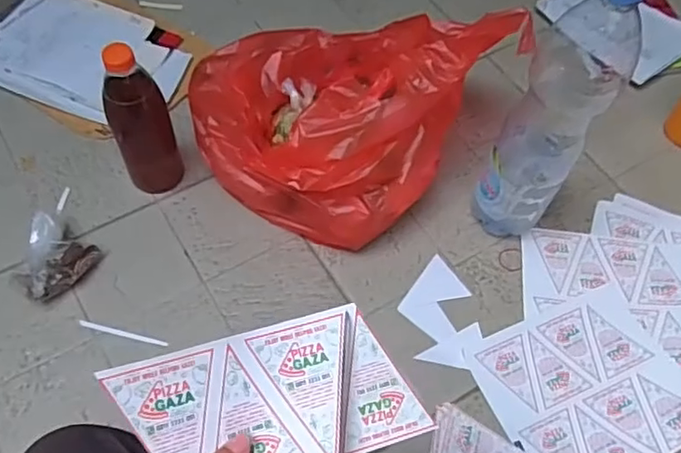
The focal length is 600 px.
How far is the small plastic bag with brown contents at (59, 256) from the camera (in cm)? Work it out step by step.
Endpoints: (74, 237), (28, 297)
Actual span: about 8.6 cm
Apparent span = sqrt((74 - 28)^2 + (297 - 237)^2) = 76 px
Depth = focal length * actual span / apparent span = 600 * 8.6 / 76 = 67.9 cm
